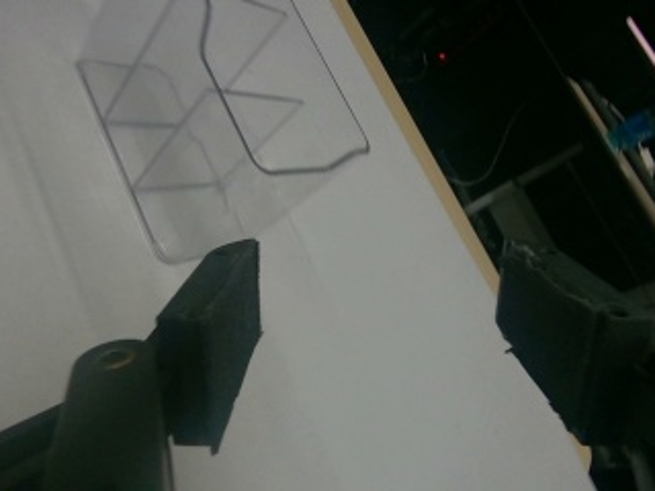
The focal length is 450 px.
point 565,344 depth value	7.4 centimetres.
point 371,418 camera distance	26.8 centimetres.
point 115,140 depth estimate	23.6 centimetres.
point 115,140 ↔ point 565,344 distance	23.3 centimetres.
point 215,367-point 183,183 closer to camera	Point 215,367.
Euclidean distance point 183,183 to point 371,418	17.7 centimetres.
point 375,111 camera depth	46.9 centimetres.
point 267,311 observed depth	25.2 centimetres.
